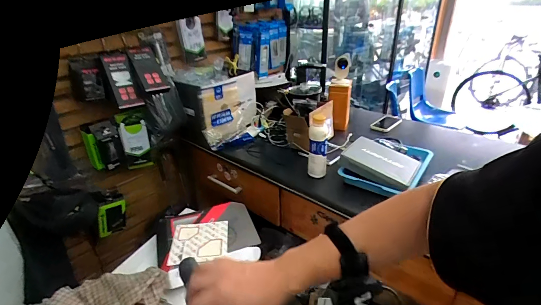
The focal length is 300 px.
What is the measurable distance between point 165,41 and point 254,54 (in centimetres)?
50.0

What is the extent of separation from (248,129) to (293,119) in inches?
11.10

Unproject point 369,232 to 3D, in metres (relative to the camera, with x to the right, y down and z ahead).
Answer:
(0.132, 0.106, 0.401)

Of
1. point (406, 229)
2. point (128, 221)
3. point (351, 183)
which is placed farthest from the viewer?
point (128, 221)

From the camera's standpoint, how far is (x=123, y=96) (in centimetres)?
113.5

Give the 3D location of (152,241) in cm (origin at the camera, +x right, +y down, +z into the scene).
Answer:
(-39.1, 29.6, 99.9)

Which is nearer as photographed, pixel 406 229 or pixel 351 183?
pixel 406 229

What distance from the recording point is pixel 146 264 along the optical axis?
0.980 meters

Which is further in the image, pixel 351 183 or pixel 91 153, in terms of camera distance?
pixel 91 153

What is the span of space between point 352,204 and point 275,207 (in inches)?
12.69

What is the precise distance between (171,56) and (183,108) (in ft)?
0.798

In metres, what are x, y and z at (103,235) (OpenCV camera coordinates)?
(-0.687, 0.340, 1.243)

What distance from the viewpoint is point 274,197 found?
43.40 inches

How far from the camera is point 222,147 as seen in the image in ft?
4.084

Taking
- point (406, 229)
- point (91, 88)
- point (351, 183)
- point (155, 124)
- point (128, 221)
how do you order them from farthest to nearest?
point (128, 221) → point (155, 124) → point (91, 88) → point (351, 183) → point (406, 229)

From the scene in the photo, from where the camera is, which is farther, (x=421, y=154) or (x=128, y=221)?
(x=128, y=221)

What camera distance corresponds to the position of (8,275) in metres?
1.062

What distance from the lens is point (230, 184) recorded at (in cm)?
126.0

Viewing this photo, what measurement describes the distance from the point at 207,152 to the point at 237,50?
2.262 ft

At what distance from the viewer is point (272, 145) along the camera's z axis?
127.1cm

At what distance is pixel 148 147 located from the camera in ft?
4.204

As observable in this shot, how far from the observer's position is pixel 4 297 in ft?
3.512

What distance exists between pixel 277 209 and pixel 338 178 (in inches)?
10.44
